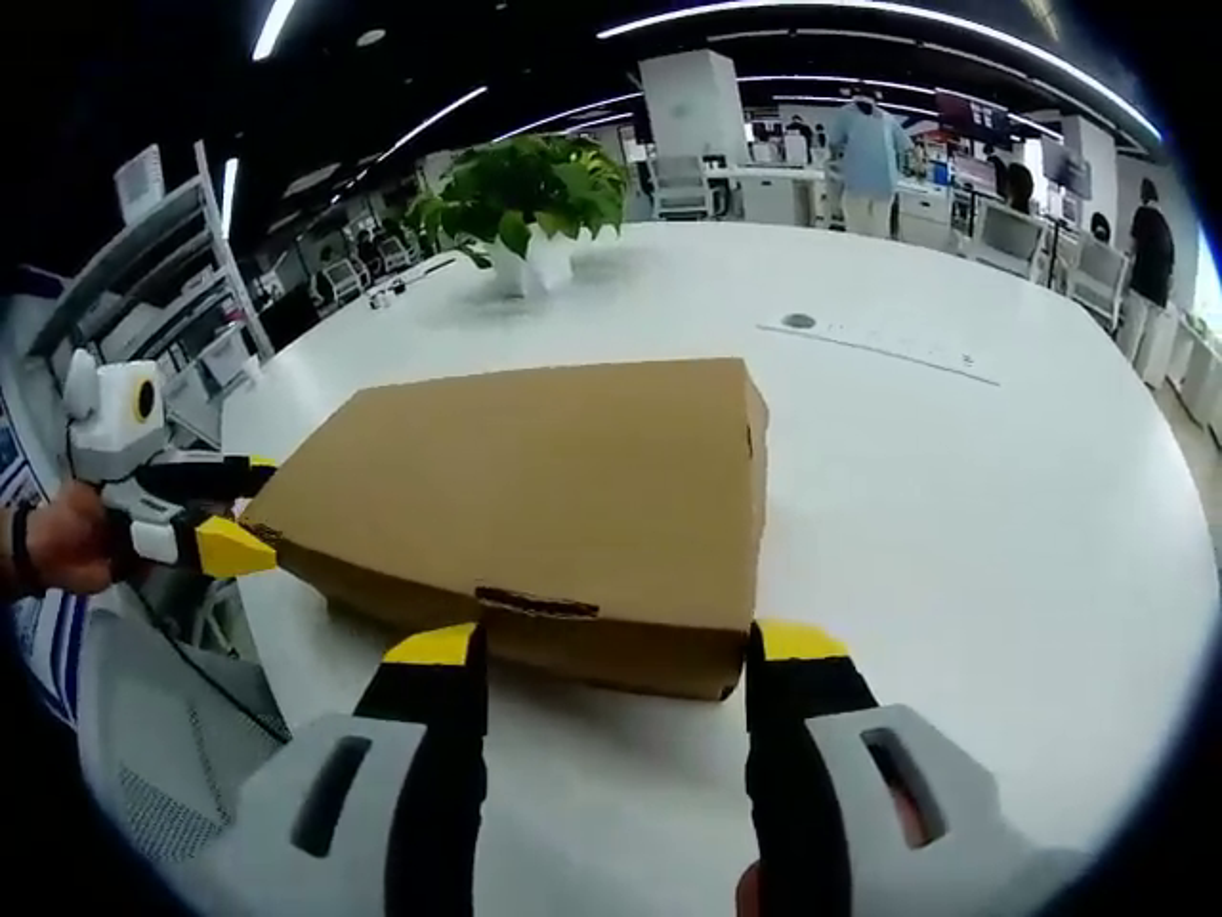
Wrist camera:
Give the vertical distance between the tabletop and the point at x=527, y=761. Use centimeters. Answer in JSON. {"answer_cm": 0.0}
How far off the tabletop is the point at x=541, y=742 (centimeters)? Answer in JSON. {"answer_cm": 0.0}
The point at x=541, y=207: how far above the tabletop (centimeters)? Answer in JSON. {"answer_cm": 15.3}
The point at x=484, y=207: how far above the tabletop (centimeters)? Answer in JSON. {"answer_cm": 18.1}
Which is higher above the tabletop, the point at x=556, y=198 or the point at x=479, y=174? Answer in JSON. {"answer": "point at x=479, y=174"}
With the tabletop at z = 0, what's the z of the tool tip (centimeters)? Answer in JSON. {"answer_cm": 7.6}
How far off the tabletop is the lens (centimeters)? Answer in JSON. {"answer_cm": 20.2}
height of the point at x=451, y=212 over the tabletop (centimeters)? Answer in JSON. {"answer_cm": 19.2}
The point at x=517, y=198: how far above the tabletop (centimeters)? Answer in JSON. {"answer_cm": 17.9}
